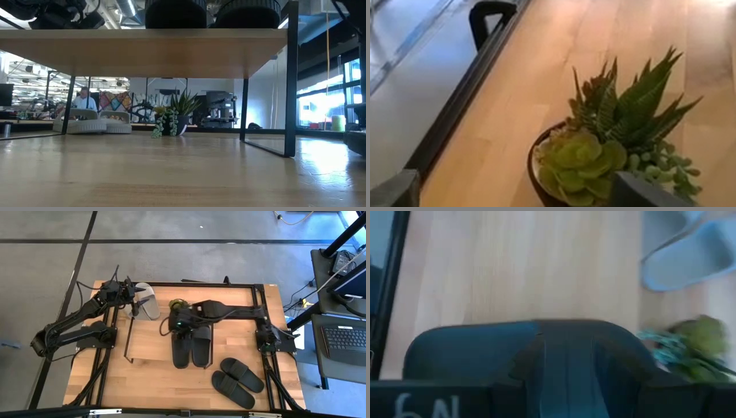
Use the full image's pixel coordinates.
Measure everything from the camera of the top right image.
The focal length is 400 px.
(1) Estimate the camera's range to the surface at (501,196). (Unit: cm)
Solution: approx. 38.1 centimetres
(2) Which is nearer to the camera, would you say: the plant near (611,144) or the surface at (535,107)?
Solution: the plant near (611,144)
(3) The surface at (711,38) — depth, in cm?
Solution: approx. 54.2 centimetres
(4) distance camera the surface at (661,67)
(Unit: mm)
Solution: approx. 313 millimetres
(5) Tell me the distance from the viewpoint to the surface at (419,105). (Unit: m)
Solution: approx. 1.955 metres
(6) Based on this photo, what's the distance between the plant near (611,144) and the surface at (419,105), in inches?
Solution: approx. 70.8 inches
